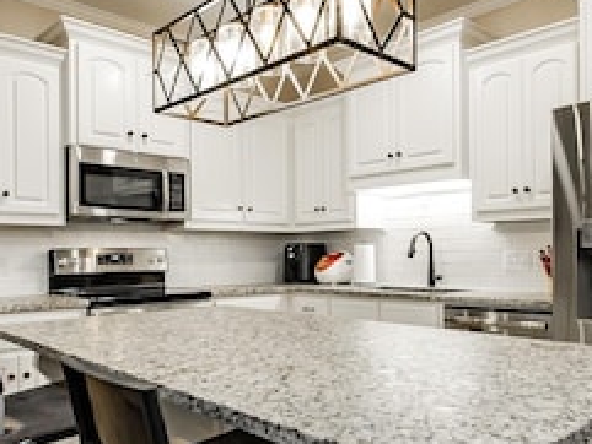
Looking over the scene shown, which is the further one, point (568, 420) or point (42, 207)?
point (42, 207)

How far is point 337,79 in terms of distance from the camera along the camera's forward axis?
1.90 m

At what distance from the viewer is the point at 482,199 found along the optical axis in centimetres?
330

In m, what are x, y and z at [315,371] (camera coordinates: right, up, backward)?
(0.04, -0.28, -1.13)

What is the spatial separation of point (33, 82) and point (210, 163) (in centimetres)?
116

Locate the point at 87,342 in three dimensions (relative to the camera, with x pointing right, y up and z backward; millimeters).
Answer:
(-518, -308, -1563)

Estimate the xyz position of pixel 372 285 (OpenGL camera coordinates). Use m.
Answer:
(0.52, -0.43, -4.00)

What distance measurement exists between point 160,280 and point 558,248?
97.7 inches

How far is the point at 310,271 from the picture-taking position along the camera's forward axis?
4504mm

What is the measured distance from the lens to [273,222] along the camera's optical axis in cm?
445

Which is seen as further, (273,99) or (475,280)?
(475,280)

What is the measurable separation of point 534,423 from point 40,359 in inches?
68.5

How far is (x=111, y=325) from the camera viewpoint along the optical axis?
1.92m

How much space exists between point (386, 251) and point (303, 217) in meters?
0.67

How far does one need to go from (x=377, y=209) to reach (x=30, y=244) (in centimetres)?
218

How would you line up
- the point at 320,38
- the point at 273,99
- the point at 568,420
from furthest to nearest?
the point at 273,99, the point at 320,38, the point at 568,420

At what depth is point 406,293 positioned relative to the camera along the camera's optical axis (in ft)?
10.9

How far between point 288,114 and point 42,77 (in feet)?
5.69

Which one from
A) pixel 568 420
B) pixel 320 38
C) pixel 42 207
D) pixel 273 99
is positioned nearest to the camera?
pixel 568 420

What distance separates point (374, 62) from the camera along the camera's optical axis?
1.87 m

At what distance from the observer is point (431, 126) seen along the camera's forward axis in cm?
356

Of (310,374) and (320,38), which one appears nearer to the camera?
(310,374)

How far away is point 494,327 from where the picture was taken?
9.35 feet
